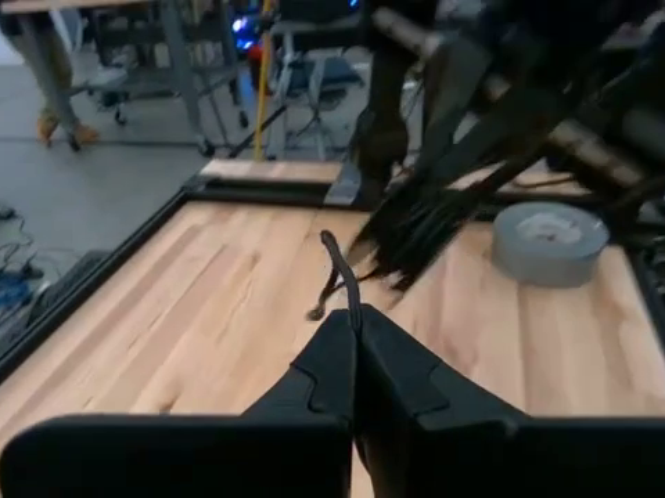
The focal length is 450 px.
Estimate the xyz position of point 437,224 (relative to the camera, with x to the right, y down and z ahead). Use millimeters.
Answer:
(50, -12, 221)

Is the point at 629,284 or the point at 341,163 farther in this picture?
the point at 341,163

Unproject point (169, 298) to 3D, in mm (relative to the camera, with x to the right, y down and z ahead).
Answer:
(-231, 70, 622)

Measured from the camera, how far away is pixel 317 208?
2.595ft

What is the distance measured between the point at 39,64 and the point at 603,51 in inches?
142.31

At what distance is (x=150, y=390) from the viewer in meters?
0.49

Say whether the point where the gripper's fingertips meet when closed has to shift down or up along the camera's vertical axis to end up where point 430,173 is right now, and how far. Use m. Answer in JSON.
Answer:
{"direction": "up", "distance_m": 0.057}

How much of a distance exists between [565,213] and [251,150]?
2527 millimetres

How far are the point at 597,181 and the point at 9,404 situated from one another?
0.60 metres

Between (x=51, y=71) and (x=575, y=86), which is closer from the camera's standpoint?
(x=575, y=86)

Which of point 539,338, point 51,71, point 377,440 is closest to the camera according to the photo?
point 377,440

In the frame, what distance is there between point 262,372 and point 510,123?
0.38 m

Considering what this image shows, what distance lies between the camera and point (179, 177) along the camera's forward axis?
269.8cm

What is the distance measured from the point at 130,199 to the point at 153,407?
90.79 inches

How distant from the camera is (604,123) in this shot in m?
0.23

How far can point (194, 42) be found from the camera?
10.079 ft

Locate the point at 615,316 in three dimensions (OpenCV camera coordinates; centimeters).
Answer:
(33.3, 7.9, 54.4)

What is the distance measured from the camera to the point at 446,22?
0.814 ft

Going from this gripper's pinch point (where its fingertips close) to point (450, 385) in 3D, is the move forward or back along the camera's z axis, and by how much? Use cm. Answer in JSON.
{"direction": "back", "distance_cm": 4.1}

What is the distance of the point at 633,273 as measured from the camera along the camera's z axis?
23.79 inches

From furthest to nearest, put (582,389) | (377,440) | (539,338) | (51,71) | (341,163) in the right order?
(51,71) > (341,163) > (539,338) > (582,389) > (377,440)

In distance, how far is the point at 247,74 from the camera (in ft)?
11.13

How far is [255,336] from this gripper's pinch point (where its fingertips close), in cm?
46.1

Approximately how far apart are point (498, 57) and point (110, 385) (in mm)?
505

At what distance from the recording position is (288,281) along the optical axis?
0.64 metres

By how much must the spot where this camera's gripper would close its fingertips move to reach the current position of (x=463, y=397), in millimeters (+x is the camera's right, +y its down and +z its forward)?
(15, 1, -45)
